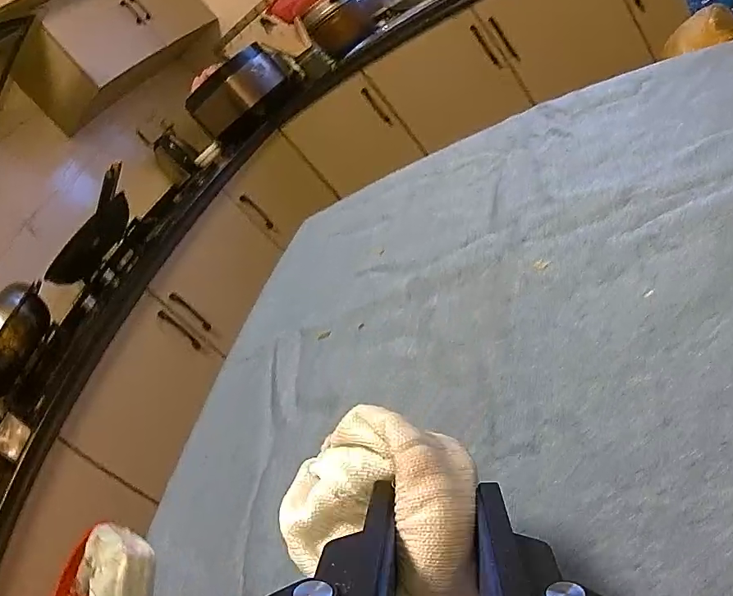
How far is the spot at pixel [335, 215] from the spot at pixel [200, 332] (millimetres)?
Close to 696 millimetres.
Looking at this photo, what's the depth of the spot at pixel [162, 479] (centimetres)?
It's roughly 93.7 centimetres from the lens.
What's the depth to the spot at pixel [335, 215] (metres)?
The spot at pixel [335, 215] sits about 0.553 metres away.
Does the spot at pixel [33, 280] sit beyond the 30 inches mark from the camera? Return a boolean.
true
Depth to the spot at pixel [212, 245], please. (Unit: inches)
The spot at pixel [212, 245] sits about 48.7 inches away.
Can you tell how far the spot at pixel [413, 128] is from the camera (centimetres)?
Looks like 143.2 centimetres.
